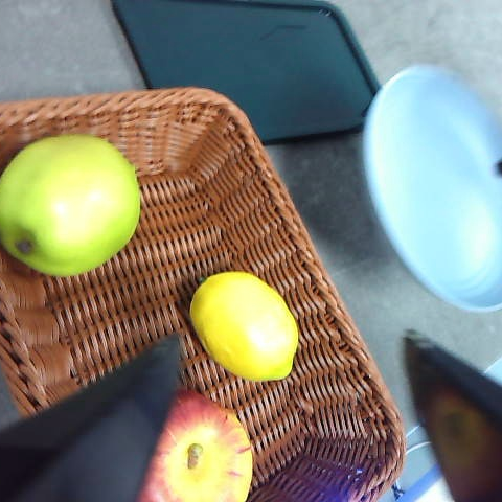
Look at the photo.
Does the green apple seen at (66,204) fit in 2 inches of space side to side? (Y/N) N
